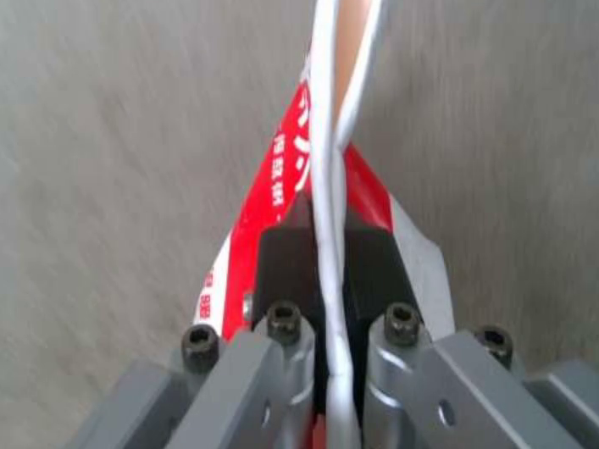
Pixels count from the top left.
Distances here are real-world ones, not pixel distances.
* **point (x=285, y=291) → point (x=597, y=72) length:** 22.2cm
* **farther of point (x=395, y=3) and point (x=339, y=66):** point (x=395, y=3)
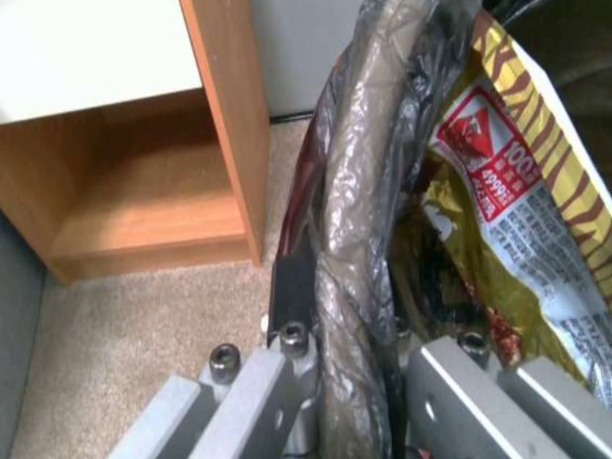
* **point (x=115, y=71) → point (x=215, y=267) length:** 32.9cm
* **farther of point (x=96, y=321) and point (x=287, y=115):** point (x=287, y=115)
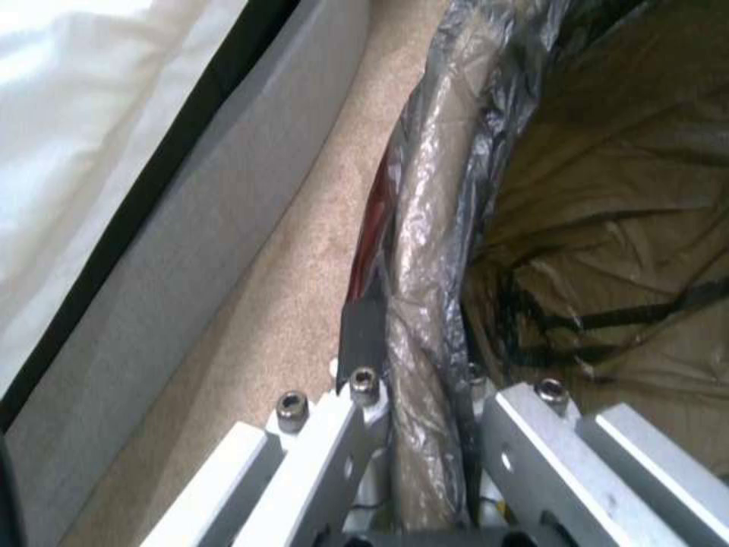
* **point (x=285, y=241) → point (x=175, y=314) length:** 22.1cm
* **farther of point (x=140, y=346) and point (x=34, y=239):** point (x=140, y=346)
